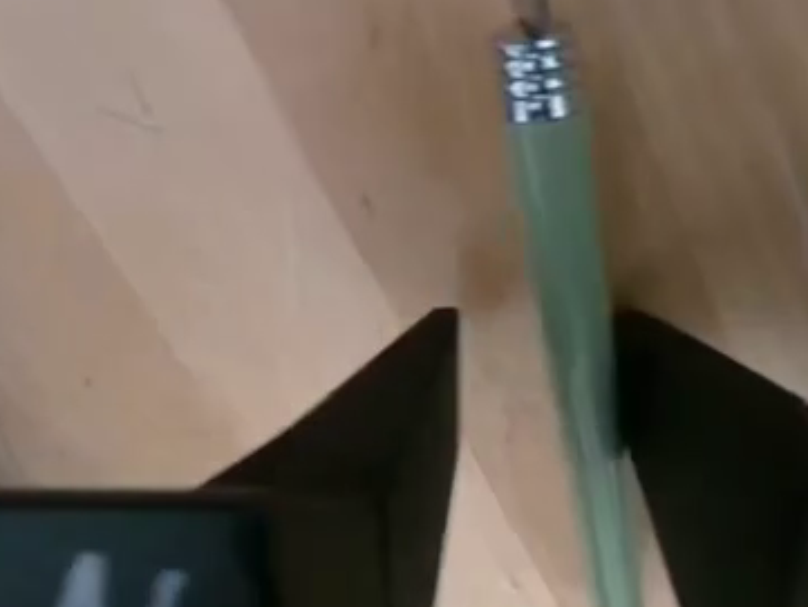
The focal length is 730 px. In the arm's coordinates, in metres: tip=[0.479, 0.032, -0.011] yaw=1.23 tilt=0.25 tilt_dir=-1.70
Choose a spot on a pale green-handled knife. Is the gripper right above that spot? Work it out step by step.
Pale green-handled knife: pixel (547, 117)
Going straight down, the gripper lands at: (543, 353)
Offset right in the picture ≈ 0.002 m
Offset up in the picture ≈ 0.041 m
Picture right, in the arm's axes = (cos(yaw), sin(yaw)) = (cos(1.23), sin(1.23)) = (0.334, 0.942)
Picture up, in the arm's axes = (-sin(yaw), cos(yaw)) = (-0.942, 0.334)
Move = offset right × picture right + offset up × picture up = 0.002 × (0.334, 0.942) + 0.041 × (-0.942, 0.334) = (-0.038, 0.016) m
Target = tip + move = (0.479, 0.032) + (-0.038, 0.016) = (0.441, 0.048) m
Length of the move = √((-0.038)² + 0.016²) = 0.041 m
Lined up (within 0.02 m)? 0.041 ≥ 0.02, so no
